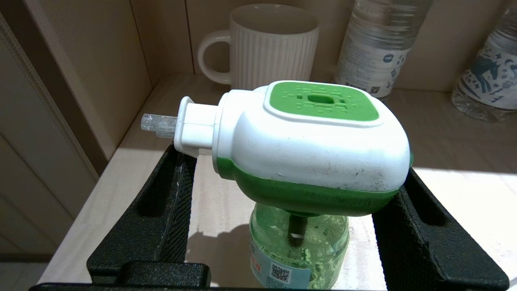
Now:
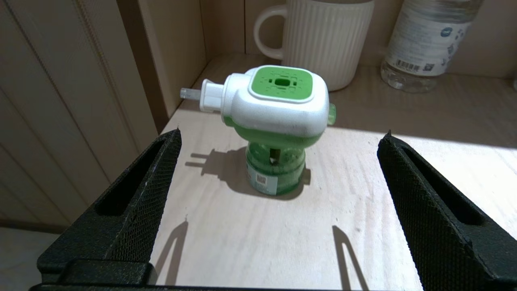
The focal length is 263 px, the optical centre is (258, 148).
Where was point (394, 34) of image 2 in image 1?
[341, 57]
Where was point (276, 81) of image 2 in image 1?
moved
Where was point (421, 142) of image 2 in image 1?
hidden
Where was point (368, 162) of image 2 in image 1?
hidden
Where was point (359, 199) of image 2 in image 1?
hidden
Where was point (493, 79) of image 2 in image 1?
[435, 94]
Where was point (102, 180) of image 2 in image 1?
[54, 204]
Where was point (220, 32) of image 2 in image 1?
[164, 54]
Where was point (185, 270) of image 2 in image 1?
out of view
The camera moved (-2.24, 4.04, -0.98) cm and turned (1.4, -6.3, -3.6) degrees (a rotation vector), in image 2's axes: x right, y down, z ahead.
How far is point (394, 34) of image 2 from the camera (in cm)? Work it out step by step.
Same point in image 1: (341, 57)
Lens distortion: small
Without the rotation = (341, 57) rotated by (-1.4, 6.3, 3.6) degrees = (379, 67)
Parallax in y = 67 - 34 = 33 px
Pixels from centre = 67 - 148 = -81 px
Depth = (focal length * move down - pixels from centre * move ahead) / parallax = (263 * 4.04 - (-81) * (-0.98)) / 33 = (1062.52 - 79.38) / 33 = 983.14 / 33 = 29.8 cm
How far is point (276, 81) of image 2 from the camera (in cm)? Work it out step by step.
Same point in image 1: it moved, so can't triangulate
Depth by eye: about 16.3 cm
